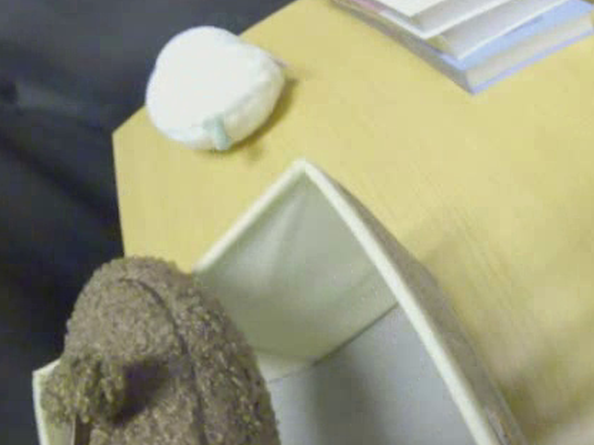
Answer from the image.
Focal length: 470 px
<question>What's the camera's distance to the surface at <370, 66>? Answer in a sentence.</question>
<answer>In this image, the depth of the surface at <370, 66> is roughly 43.8 cm.</answer>
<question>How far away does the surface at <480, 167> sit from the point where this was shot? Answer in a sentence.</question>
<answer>Seen from the camera, the surface at <480, 167> lies at a depth of 32.6 cm.</answer>
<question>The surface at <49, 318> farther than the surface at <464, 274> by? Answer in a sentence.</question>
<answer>Measured from the camera, the surface at <49, 318> sits behind the surface at <464, 274> by 20.8 cm.</answer>
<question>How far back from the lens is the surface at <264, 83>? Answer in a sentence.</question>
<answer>The z-distance from the camera to the surface at <264, 83> is 42.7 cm.</answer>
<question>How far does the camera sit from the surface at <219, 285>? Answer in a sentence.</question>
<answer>The camera's distance to the surface at <219, 285> comes out to 20.6 cm.</answer>
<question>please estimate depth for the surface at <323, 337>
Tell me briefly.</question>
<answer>The scene depth at the surface at <323, 337> is 27.9 cm.</answer>
